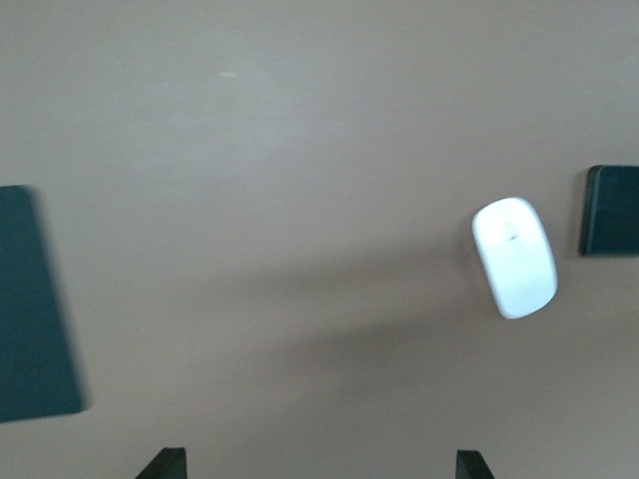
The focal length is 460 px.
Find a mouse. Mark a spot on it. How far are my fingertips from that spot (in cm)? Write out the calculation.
Where the fingertips would meet: at (322, 460), depth: about 16.4 cm
Mouse: at (514, 257), depth: about 40.6 cm
Ahead = object depth - fingertip depth = 40.6 - 16.4 = 24.2 cm
Right of the fingertips: about 15.6 cm
Down from the fingertips: about -8.9 cm
Total distance = sqrt(ahead^2 + right^2 + down^2) = sqrt(24.2^2 + 15.6^2 + (-8.9)^2) = 30.1 cm
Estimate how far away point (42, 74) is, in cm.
35.6
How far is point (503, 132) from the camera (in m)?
0.404
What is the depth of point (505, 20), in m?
0.383
